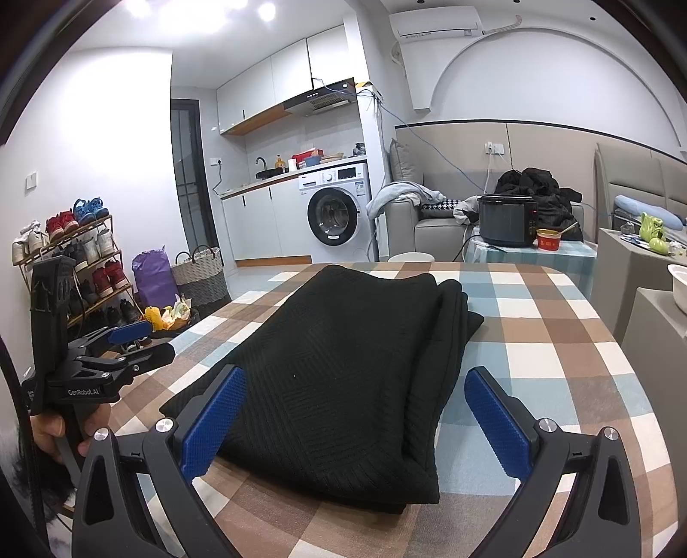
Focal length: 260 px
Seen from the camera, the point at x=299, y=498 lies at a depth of 16 centimetres.
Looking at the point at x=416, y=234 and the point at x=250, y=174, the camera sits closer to the point at x=416, y=234.
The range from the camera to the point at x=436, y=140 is 208 centimetres.
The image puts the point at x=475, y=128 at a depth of 188 centimetres.
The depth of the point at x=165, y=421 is 6 centimetres.
